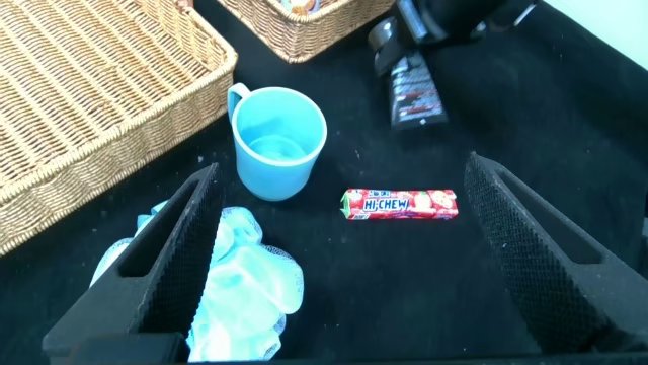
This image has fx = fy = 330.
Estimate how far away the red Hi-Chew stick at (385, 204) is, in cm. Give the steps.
Real span ~ 12.8 cm
Opposite edges: (342, 204), (456, 204)
Span in pixels = 456 - 342 = 114 px
Depth = focal length * real span / span in pixels = 330 * 12.8 / 114 = 37.1 cm
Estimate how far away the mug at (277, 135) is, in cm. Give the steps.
Real span ~ 10.7 cm
Opposite edges: (277, 87), (277, 200)
Span in pixels = 200 - 87 = 113 px
Depth = focal length * real span / span in pixels = 330 * 10.7 / 113 = 31.2 cm
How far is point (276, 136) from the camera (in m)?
0.339
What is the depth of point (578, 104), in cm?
50.6
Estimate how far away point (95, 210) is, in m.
0.302
